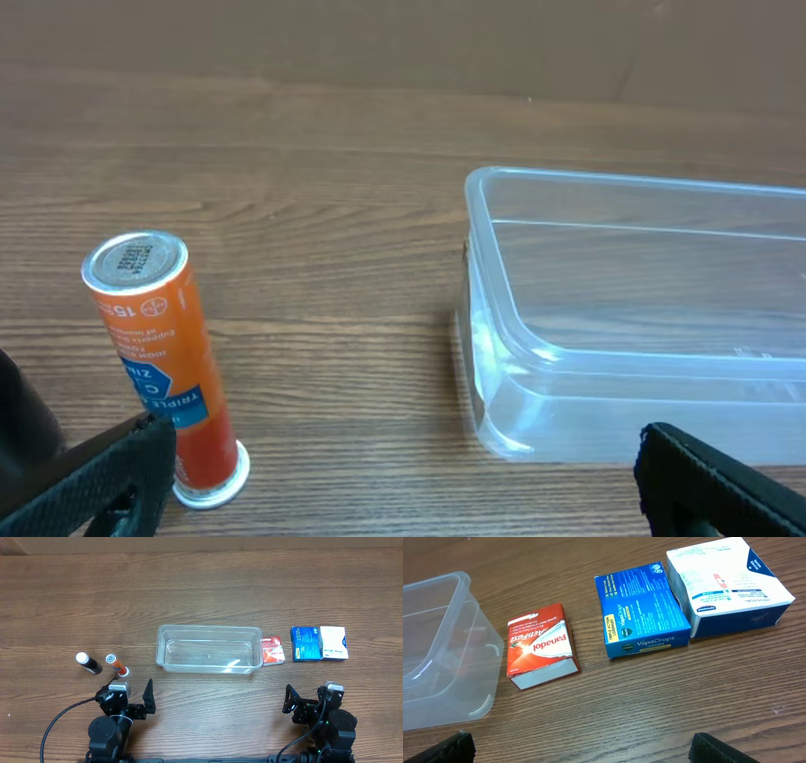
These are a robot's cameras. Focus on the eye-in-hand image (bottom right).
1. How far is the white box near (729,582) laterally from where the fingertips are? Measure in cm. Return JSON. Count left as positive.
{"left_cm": -14.1}
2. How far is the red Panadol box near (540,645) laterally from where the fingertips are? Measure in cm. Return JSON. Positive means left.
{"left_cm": 4.1}
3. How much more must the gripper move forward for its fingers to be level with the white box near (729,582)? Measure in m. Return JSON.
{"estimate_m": 0.156}
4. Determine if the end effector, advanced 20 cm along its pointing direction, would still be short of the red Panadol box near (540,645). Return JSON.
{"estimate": false}
